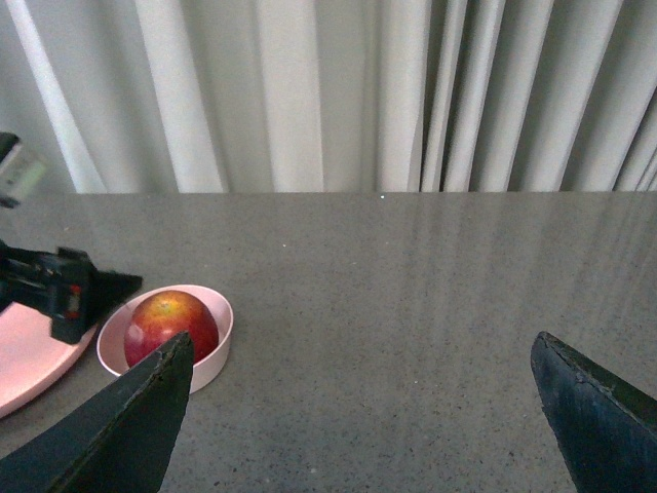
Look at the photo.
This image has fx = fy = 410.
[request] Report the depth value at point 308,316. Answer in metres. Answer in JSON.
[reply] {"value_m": 0.458}
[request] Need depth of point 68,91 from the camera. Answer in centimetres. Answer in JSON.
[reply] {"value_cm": 63.1}
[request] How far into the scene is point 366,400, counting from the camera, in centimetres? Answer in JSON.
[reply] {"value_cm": 36.6}
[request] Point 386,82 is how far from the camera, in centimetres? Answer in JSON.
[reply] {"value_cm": 61.9}
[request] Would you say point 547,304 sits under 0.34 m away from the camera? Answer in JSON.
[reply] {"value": false}
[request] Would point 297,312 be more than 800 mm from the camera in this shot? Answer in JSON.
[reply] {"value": false}
